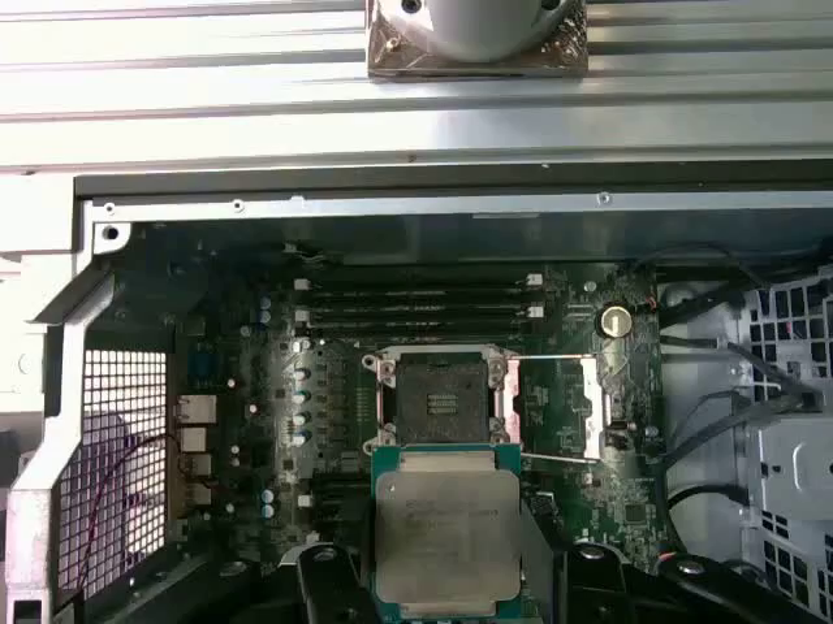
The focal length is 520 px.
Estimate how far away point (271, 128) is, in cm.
37.8
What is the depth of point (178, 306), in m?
0.281
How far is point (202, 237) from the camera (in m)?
0.267
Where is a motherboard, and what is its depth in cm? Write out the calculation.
Location: (326, 363)
Edge pixels: (179, 415), (662, 410)
Size in pixels = sqrt((662 - 179)^2 + (415 - 410)^2) = 483 px
True size ≈ 30.2 cm
Distance = focal length * true size / size in pixels = 520 * 30.2 / 483 = 32.5 cm
